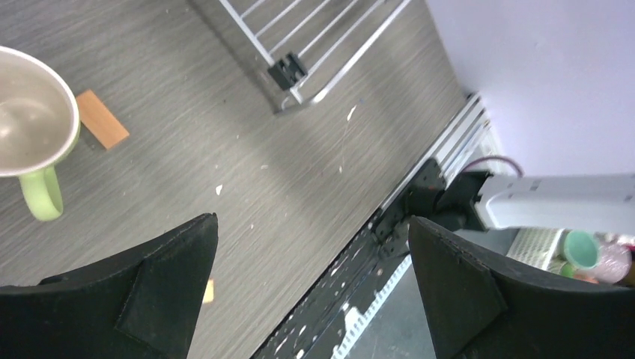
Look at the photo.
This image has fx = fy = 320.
Operator: As seen in the picture, which way should the gripper move horizontally to close the gap between itself and the glossy lime green mug?
1. left
2. right
Robot: 1. left
Operator: Which way do you shift the gripper sideways to widen the gap between it and the rectangular wooden block @ x=106, y=129?
1. right
2. left
Robot: 1. right
